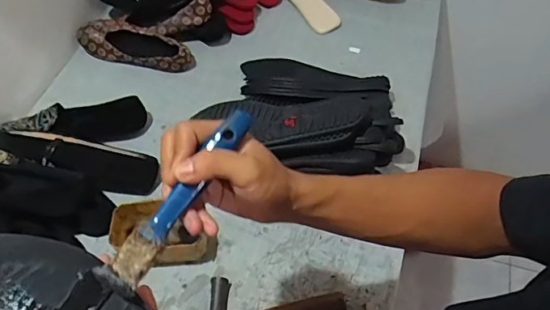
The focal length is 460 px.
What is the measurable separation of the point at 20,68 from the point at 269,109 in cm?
45.3

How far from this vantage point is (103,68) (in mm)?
884

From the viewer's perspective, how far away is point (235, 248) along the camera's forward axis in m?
0.674

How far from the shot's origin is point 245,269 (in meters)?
0.660

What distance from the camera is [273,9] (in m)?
0.953

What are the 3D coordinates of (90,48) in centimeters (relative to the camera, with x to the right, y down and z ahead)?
(-35.3, -20.3, 88.4)

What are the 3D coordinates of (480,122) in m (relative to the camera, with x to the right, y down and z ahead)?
(0.571, -0.090, 1.283)

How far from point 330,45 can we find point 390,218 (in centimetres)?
56.4

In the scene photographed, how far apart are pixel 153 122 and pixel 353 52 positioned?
40.0 centimetres

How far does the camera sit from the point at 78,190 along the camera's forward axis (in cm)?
64.3

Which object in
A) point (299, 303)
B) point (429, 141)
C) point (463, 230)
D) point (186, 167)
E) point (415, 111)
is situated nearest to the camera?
point (186, 167)

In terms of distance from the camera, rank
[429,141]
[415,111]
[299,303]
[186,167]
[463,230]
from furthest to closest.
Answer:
[429,141]
[415,111]
[299,303]
[463,230]
[186,167]

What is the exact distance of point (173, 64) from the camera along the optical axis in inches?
33.81

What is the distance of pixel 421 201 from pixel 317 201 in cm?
9.6

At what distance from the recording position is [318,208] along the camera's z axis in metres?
0.387

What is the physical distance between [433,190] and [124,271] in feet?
0.871

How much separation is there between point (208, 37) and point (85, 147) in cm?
34.1

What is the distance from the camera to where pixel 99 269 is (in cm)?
33.2

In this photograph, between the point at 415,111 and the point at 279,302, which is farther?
the point at 415,111

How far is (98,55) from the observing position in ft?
2.902

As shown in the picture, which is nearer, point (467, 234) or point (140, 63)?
point (467, 234)

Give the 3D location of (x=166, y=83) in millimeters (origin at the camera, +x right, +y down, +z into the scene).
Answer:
(-202, -132, 859)
